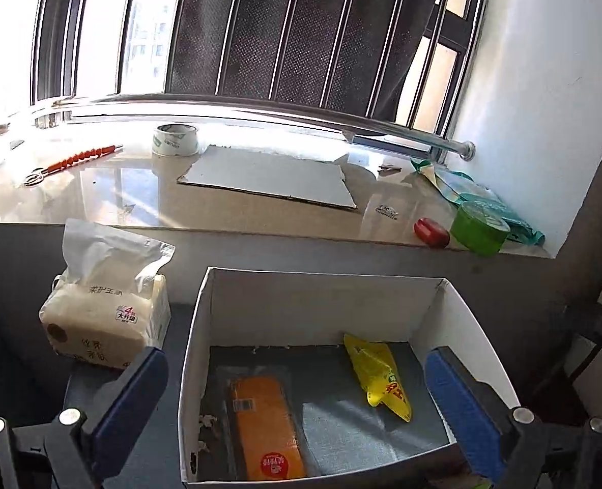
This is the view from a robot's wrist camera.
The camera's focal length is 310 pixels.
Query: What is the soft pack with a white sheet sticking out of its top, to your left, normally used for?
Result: Wiping hands, faces or spills
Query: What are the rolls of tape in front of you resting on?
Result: They are resting on a shiny, light-coloured window sill.
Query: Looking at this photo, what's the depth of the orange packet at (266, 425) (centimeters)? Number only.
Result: 26.8
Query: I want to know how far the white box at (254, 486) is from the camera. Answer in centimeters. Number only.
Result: 13.9
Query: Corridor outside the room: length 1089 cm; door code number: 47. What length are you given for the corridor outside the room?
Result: 1089 cm
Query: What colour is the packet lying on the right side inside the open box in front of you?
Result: The packet is yellow.
